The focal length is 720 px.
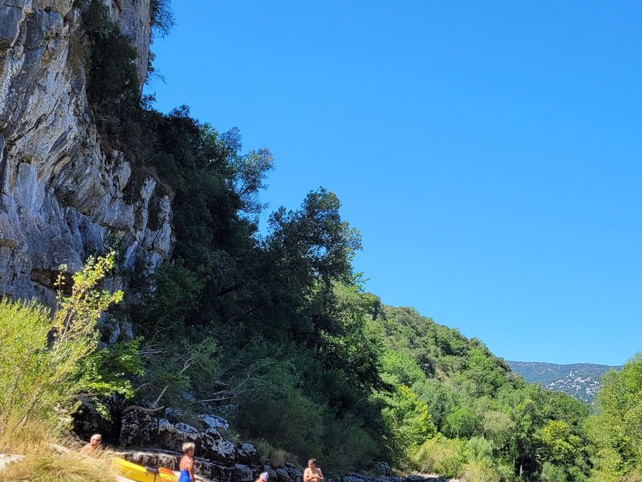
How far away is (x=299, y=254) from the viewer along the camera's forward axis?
46.6 metres

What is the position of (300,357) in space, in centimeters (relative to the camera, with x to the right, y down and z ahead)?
(-125, 719, 4446)

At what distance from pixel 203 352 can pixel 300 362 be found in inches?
639

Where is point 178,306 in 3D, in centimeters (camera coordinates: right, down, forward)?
(-633, 294, 3234)

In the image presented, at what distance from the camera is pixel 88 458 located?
507 inches

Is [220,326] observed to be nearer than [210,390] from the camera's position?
No

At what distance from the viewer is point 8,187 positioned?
22.8 meters

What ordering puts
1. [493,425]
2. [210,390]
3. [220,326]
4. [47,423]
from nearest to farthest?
1. [47,423]
2. [210,390]
3. [220,326]
4. [493,425]

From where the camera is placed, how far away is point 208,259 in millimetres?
40798

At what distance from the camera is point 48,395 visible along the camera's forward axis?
1347 centimetres

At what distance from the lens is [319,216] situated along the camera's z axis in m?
47.6

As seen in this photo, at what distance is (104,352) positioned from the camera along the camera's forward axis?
772 inches

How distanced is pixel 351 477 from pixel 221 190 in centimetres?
1937

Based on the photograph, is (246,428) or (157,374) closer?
(157,374)

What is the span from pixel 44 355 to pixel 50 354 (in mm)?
245

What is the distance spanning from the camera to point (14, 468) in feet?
36.1

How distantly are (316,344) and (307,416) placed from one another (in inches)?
623

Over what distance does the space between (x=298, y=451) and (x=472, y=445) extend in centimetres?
4150

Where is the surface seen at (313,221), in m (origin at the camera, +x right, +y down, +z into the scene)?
(-0.45, -1.27, 47.00)

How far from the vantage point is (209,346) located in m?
28.5

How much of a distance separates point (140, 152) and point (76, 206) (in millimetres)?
7631

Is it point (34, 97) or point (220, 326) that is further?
point (220, 326)

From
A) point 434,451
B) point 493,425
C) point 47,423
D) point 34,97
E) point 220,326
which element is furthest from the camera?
point 493,425
